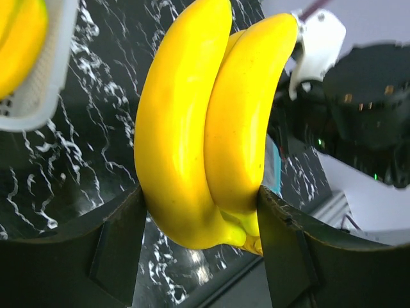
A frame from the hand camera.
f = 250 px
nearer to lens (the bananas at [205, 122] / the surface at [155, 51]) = the bananas at [205, 122]
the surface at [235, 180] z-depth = 0.131 m
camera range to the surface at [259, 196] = 0.137 m
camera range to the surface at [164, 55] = 0.125 m
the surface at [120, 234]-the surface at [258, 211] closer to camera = the surface at [120, 234]
